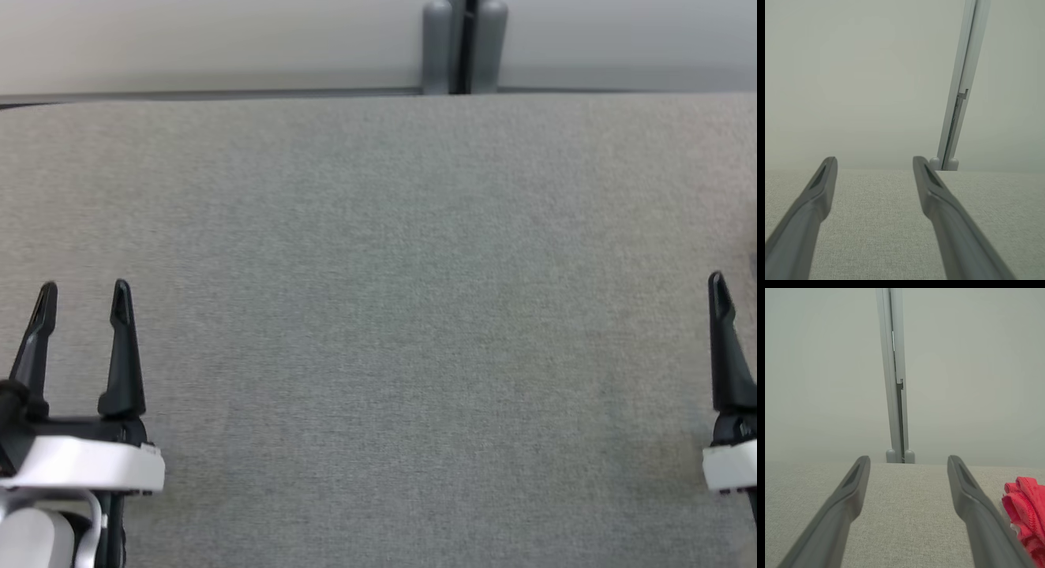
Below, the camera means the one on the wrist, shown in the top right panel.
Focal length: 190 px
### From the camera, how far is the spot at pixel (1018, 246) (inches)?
around 10.2 inches

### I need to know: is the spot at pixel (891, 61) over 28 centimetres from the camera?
yep

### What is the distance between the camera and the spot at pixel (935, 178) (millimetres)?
around 91 millimetres

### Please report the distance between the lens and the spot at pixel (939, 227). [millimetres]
around 73 millimetres

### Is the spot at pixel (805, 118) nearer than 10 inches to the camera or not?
nope

